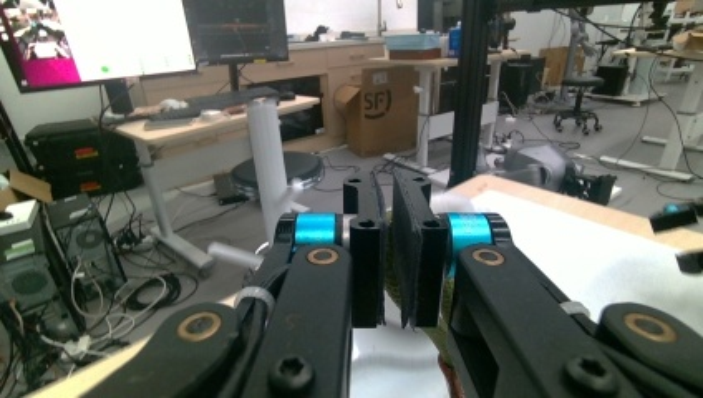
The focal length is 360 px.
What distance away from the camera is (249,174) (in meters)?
1.165

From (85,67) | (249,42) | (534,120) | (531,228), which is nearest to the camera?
(531,228)

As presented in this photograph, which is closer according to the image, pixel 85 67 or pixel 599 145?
pixel 85 67

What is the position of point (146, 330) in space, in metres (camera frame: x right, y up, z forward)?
(-0.713, -0.457, 1.242)

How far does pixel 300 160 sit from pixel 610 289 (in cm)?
101.1

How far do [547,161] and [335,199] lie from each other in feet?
3.851

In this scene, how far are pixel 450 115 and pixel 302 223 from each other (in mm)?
2506

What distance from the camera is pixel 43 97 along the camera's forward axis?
228.9 cm

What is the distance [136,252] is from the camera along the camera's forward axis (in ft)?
5.557

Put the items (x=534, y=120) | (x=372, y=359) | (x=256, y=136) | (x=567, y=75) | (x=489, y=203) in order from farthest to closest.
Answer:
(x=534, y=120) → (x=567, y=75) → (x=489, y=203) → (x=372, y=359) → (x=256, y=136)

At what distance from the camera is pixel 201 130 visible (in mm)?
1279

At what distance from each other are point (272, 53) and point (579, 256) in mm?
1557

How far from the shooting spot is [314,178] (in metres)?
1.197

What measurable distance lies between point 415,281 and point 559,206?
67.2cm

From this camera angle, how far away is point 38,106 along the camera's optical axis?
2.296 m

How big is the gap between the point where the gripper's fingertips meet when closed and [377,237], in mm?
29

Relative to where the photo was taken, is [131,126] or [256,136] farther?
[131,126]

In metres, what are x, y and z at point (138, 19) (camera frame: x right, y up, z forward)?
(-0.743, 0.627, 1.242)

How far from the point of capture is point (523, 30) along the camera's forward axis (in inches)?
154.59

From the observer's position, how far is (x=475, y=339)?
7.7 centimetres

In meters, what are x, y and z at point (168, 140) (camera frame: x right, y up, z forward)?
(-0.613, 0.198, 1.197)

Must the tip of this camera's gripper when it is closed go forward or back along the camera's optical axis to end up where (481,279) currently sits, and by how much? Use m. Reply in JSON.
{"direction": "back", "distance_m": 0.047}

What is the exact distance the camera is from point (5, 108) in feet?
7.279

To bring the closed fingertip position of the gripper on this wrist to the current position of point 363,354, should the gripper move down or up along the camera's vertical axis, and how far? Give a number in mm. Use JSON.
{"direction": "down", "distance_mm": 144}

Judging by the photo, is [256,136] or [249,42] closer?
[256,136]

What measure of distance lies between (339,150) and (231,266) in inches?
63.53

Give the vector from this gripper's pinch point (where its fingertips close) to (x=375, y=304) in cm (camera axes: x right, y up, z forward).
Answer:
(-0.4, -1.8, -2.5)
